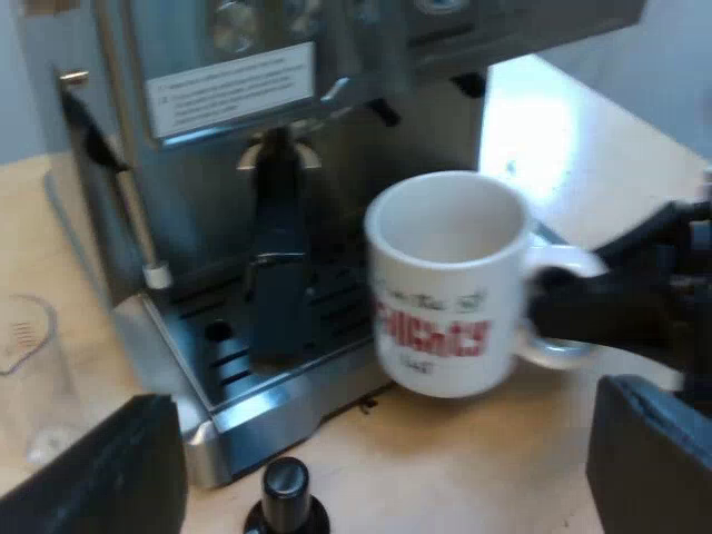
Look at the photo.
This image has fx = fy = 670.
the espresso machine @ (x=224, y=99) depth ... 10.6 inches.
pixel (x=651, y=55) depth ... 54.7 inches.
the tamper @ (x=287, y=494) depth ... 13.4 inches.
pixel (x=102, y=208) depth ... 15.8 inches.
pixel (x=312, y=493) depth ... 16.3 inches.
